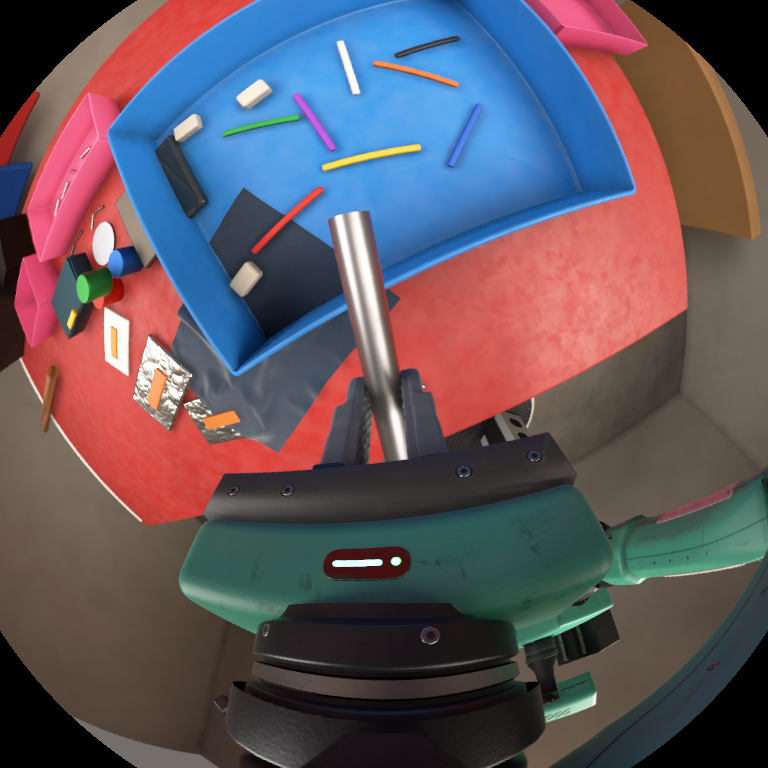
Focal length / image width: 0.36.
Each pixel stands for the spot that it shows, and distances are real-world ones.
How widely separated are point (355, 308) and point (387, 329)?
1.9 cm

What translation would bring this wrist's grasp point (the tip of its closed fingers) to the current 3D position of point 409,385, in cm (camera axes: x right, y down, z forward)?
(1.2, -0.1, -2.4)

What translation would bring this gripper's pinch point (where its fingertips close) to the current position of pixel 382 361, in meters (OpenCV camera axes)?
(-0.002, -0.013, -0.029)

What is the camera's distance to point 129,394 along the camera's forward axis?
49.1 cm

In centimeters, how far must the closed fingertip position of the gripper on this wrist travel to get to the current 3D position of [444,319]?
28.8

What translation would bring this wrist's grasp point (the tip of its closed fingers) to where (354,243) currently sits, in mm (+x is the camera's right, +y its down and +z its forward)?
(-14, -63, -57)

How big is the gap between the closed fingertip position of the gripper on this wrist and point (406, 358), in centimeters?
29.0

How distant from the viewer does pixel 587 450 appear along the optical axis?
5.377 feet

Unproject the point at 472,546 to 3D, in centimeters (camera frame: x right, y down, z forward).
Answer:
(1.9, 3.4, 4.9)

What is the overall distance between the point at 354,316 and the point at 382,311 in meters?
0.01

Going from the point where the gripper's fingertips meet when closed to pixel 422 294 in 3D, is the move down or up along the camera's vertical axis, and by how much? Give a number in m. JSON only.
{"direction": "up", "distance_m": 0.137}

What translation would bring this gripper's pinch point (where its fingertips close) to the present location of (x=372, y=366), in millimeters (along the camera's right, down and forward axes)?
(-7, -11, -28)

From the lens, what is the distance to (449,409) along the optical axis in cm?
49.8

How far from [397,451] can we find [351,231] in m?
0.12

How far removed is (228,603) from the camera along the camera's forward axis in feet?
0.14

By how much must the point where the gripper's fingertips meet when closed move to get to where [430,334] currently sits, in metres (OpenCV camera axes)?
(0.073, -0.081, 0.264)

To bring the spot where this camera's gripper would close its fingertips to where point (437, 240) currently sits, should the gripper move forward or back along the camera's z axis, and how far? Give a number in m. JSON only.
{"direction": "forward", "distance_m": 0.186}

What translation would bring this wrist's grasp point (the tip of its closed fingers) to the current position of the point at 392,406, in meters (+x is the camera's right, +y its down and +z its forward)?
(0.003, 0.010, -0.017)

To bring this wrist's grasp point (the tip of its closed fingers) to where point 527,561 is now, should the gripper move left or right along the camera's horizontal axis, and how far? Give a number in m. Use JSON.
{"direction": "right", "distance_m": 0.027}

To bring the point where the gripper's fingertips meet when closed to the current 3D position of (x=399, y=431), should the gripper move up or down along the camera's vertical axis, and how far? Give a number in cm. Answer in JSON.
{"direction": "down", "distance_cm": 2.6}
